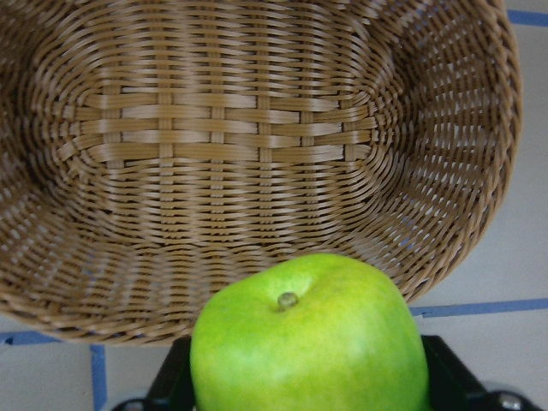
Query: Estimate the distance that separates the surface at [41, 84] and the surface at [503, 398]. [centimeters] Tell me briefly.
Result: The surface at [41, 84] and the surface at [503, 398] sit about 28.3 cm from each other.
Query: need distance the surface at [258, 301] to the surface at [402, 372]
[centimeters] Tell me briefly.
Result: The distance of the surface at [258, 301] from the surface at [402, 372] is about 5.1 cm.
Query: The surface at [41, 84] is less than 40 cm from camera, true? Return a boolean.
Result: true
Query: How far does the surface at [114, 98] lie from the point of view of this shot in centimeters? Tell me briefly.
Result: Seen from the camera, the surface at [114, 98] lies at a depth of 25.6 cm.
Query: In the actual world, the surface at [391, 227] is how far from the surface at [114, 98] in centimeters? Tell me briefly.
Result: The surface at [391, 227] and the surface at [114, 98] are 21.3 cm apart.
